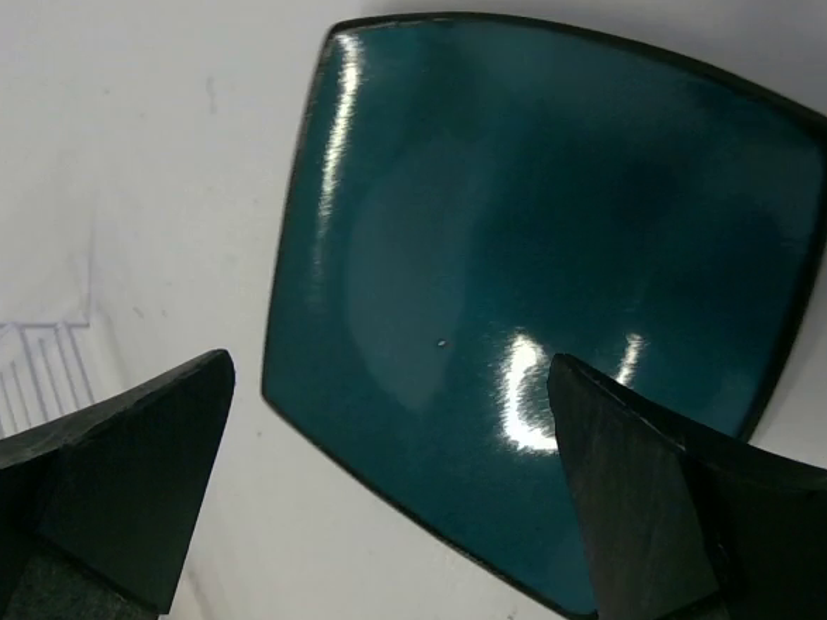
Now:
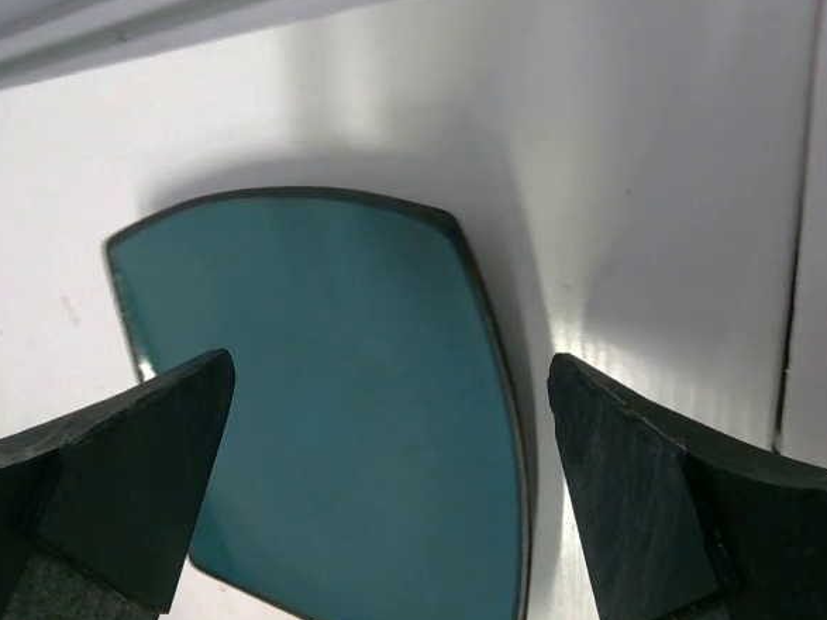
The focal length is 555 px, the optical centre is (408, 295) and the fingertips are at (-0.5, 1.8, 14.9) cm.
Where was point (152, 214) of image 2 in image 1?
[402, 14]
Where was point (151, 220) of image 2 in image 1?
[394, 20]
